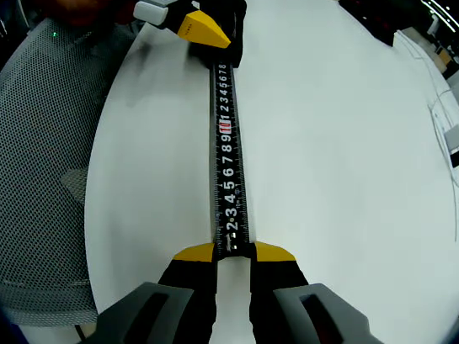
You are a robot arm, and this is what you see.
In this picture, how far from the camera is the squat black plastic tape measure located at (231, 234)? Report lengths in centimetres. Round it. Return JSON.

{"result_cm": 11}

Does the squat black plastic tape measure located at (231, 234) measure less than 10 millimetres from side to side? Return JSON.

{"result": false}

